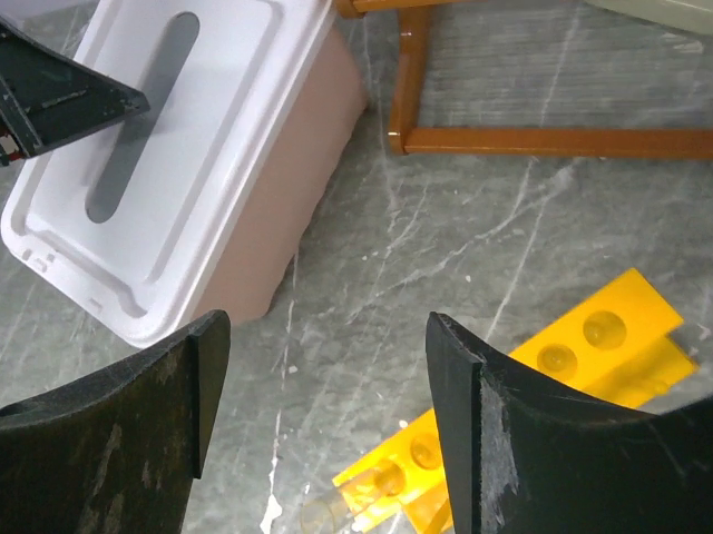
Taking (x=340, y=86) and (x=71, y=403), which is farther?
(x=340, y=86)

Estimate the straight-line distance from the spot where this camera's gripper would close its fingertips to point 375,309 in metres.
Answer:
0.277

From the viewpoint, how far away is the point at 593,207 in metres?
0.373

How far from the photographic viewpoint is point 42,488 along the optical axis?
59 millimetres

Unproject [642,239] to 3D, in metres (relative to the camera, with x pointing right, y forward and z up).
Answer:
(0.210, 0.357, 0.020)

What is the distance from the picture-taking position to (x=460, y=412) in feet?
0.347

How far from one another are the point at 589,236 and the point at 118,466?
0.368 meters

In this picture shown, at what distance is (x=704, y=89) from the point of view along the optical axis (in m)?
0.357

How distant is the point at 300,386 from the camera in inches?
17.26

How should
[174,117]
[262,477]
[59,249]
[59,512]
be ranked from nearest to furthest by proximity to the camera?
1. [59,512]
2. [174,117]
3. [59,249]
4. [262,477]

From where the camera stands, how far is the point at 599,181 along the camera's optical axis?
1.228 ft

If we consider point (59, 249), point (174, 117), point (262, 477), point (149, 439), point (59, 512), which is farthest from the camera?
point (262, 477)

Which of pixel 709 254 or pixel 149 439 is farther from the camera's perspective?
pixel 709 254

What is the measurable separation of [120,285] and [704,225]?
0.415 m

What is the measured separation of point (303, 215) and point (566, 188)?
0.722 feet

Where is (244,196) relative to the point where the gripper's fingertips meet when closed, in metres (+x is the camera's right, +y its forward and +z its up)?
(-0.066, 0.172, 0.065)

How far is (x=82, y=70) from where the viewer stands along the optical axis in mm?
290

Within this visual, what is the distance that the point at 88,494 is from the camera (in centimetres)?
6.9

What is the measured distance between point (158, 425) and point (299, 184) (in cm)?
31.9

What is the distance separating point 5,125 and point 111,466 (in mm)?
268

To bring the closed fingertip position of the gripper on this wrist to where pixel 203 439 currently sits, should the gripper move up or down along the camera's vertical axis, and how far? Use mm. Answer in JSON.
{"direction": "down", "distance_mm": 25}

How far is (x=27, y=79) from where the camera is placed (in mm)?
269

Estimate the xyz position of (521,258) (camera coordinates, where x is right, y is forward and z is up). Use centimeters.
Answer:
(13.1, 38.6, 0.7)

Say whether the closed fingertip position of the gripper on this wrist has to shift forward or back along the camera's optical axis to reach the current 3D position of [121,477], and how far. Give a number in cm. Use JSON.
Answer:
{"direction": "back", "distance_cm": 7.0}

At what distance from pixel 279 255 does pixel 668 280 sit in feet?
0.990

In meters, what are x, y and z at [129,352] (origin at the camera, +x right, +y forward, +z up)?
(-0.247, 0.519, -0.093)

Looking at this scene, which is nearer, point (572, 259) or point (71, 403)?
point (71, 403)
